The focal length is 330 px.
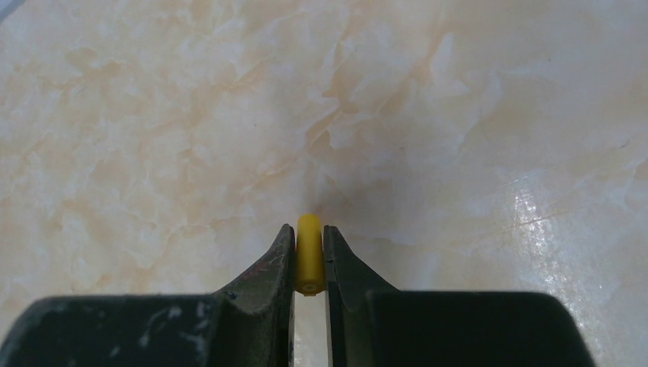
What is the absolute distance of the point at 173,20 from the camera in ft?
0.620

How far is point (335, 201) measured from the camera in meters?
0.159

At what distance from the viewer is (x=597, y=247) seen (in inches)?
4.86

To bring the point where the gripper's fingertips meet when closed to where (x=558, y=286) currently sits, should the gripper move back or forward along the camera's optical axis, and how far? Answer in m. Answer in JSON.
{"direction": "back", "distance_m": 0.021}

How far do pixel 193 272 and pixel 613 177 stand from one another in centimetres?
20.1

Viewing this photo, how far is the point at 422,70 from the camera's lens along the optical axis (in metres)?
0.144

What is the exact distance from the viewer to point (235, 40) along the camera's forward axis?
175 millimetres

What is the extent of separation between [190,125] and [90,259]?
0.119 metres

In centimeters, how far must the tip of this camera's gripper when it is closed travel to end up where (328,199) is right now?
1.9

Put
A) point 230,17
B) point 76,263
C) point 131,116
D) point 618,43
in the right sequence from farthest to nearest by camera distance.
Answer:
point 76,263 > point 131,116 > point 230,17 > point 618,43

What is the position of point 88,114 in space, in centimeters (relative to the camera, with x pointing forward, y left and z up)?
(21.4, 15.5, 4.7)

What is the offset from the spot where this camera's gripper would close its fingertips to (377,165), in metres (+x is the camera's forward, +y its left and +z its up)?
(0.002, -0.028, 0.030)

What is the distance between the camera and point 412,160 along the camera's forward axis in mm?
146

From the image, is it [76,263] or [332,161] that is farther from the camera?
[76,263]

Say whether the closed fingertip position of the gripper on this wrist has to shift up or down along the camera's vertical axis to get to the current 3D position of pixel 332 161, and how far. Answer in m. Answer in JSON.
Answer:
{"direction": "up", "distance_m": 0.032}

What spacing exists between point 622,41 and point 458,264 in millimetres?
103

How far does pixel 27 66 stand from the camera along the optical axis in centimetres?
23.4

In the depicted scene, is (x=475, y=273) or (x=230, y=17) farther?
(x=230, y=17)

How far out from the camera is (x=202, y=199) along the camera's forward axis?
185 millimetres

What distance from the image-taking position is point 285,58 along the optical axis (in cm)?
16.6

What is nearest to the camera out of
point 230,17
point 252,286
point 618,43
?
point 252,286

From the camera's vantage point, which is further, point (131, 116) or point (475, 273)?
point (131, 116)

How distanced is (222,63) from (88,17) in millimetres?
113

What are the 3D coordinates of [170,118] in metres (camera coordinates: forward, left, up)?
(0.191, 0.089, 0.039)

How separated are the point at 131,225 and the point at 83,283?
6.1 centimetres

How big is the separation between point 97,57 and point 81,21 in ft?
0.094

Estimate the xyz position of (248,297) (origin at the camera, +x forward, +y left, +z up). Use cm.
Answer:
(7.1, 1.6, -2.4)
